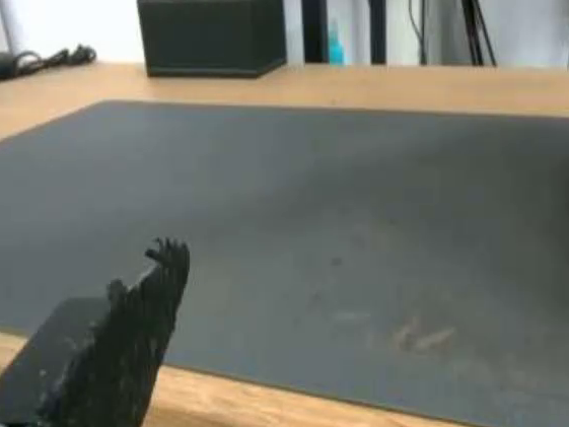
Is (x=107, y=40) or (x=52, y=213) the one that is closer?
(x=52, y=213)

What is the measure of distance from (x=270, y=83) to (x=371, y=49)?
0.844 meters

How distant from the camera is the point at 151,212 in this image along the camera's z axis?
407 millimetres

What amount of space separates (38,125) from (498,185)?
0.553 m

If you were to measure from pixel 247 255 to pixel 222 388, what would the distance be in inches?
4.03

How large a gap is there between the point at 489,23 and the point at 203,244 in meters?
2.826

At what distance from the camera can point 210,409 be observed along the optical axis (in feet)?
0.777

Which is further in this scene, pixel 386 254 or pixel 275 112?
pixel 275 112

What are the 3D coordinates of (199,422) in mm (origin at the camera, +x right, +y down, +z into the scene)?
(-40, 75, 240)

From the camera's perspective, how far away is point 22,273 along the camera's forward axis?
35.4cm

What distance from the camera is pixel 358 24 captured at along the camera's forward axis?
1.536m

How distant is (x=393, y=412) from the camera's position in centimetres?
21.6

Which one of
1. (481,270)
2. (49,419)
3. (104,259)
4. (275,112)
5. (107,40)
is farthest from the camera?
(107,40)

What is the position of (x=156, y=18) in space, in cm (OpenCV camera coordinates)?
(-19.8, -23.1, 83.4)

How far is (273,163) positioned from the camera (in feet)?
1.529

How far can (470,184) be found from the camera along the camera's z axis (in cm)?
38.4

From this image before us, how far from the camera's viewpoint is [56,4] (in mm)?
1076

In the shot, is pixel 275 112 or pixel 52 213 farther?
pixel 275 112

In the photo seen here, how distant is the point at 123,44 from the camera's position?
1037 millimetres

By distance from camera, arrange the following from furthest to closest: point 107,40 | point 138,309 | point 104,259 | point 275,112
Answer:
point 107,40
point 275,112
point 104,259
point 138,309

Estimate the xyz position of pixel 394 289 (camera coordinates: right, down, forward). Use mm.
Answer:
(65, 33, 283)

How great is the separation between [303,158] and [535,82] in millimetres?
370

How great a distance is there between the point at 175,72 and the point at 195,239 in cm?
53.7
